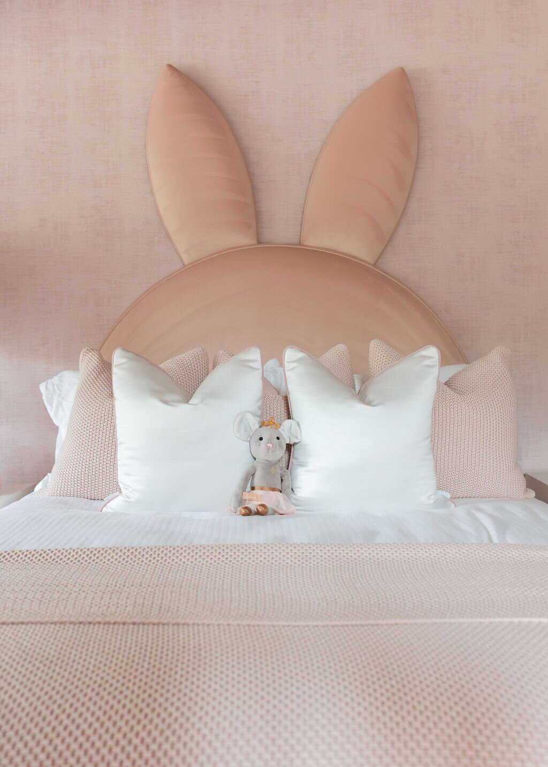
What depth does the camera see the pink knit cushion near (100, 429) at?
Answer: 2.29 meters
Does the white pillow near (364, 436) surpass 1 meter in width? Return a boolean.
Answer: False
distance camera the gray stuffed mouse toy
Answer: 2.19 meters
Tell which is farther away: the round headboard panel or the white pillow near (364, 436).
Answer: The round headboard panel
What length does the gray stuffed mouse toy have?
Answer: 0.29 meters
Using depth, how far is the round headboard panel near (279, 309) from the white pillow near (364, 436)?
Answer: 0.92 meters
